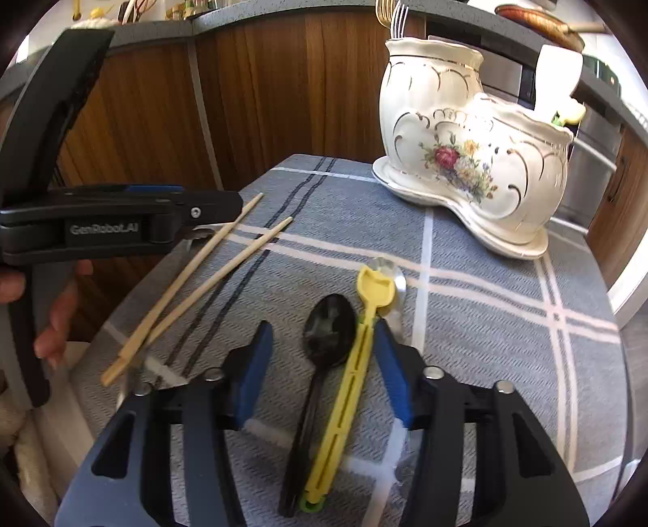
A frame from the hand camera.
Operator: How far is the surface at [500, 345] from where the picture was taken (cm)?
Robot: Roughly 11.7 centimeters.
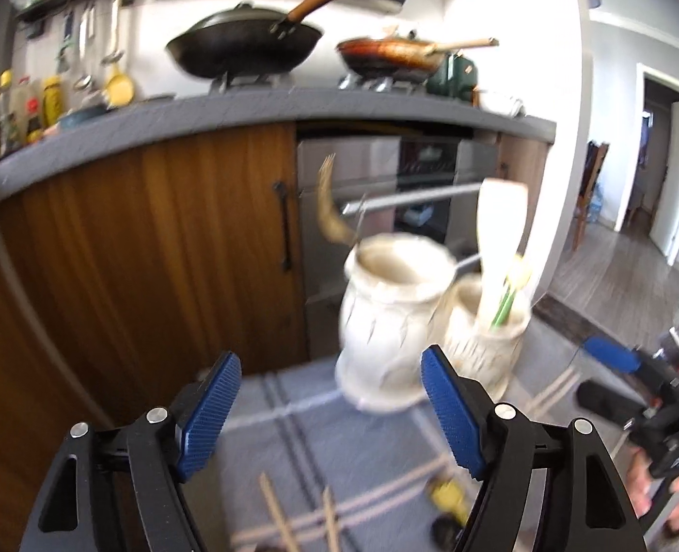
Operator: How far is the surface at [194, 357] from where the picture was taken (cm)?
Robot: Roughly 47.1 centimeters.
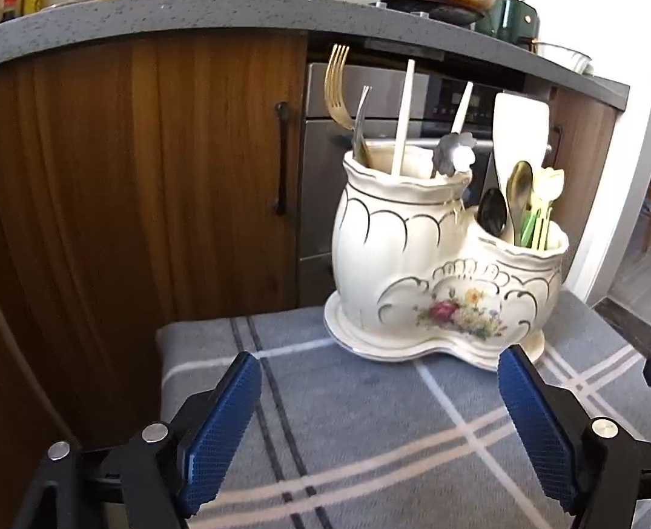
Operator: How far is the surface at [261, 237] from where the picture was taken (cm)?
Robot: Roughly 51.8 centimeters.
